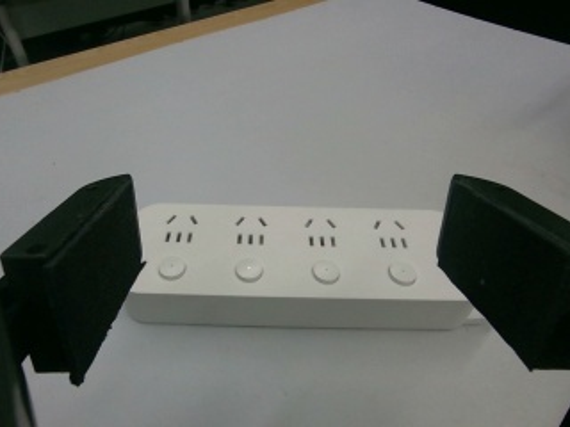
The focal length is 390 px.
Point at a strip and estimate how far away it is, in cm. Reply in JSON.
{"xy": [291, 265], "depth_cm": 21.4}
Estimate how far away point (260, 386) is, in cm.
19.7
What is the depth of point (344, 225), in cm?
23.6
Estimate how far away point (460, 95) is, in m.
0.416
